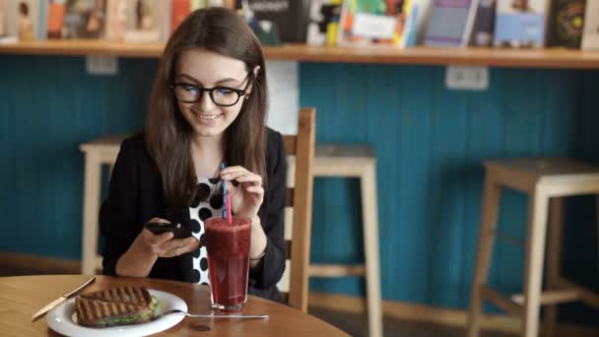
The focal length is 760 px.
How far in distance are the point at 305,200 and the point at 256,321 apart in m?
0.42

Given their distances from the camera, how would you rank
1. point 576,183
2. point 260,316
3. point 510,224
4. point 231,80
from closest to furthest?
1. point 260,316
2. point 231,80
3. point 576,183
4. point 510,224

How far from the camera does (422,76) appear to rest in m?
2.89

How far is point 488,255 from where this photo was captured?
8.81 ft

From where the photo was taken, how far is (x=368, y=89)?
9.73ft

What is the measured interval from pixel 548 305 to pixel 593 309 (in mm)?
172

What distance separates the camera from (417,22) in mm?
2998

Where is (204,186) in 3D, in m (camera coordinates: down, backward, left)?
(0.04, -1.54, 0.19)

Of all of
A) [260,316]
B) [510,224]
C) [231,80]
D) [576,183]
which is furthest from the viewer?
[510,224]

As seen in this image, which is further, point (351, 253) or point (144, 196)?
point (351, 253)

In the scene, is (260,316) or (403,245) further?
(403,245)

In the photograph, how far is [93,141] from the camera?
3.03 metres

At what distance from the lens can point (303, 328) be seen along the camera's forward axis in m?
1.03

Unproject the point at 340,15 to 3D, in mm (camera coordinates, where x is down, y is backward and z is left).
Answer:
(-596, -2941, -159)

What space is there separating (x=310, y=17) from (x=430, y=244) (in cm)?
102

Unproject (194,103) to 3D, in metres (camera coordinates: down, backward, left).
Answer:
(-0.12, -1.40, 0.19)

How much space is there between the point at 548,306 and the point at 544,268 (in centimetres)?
14

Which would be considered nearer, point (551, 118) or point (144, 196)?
point (144, 196)

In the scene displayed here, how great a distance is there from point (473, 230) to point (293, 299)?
1647 mm

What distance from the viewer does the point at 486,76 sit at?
283 cm

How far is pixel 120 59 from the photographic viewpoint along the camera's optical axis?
325 centimetres

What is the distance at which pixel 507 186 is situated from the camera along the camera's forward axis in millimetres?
2670

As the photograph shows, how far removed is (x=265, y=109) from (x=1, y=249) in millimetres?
2554
